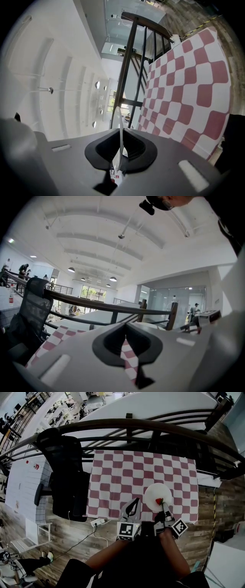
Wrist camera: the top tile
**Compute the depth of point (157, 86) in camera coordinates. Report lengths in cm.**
Somewhere near 39.8 cm.

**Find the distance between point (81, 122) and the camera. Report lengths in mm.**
About 3968 mm.

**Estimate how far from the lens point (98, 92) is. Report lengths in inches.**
218.5 in from the camera.

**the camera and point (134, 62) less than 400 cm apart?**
Yes

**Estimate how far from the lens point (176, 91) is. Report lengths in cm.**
Close to 24.3 cm.

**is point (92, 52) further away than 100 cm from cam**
Yes

